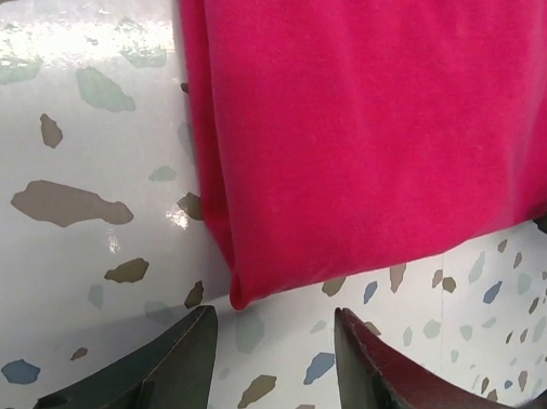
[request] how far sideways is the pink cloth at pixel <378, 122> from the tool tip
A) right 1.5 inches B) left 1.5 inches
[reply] A
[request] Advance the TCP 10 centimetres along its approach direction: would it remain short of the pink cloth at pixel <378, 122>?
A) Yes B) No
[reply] B
